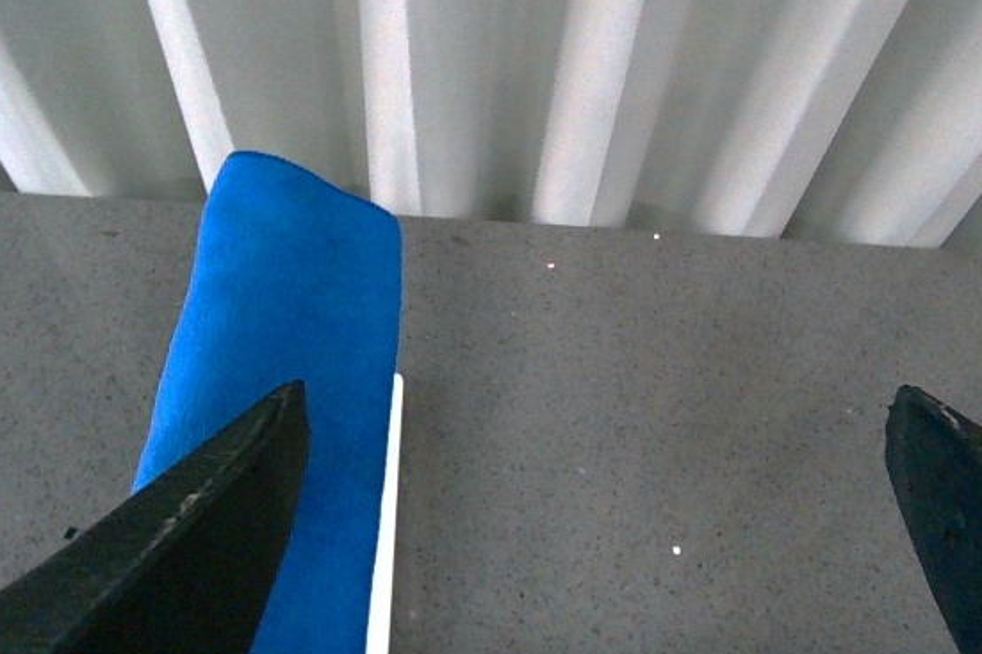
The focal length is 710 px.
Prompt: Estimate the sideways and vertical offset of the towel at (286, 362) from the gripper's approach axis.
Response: Go 11.9 cm left and 13.4 cm down.

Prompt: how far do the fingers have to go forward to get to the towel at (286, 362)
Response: About 18.4 cm, forward only.

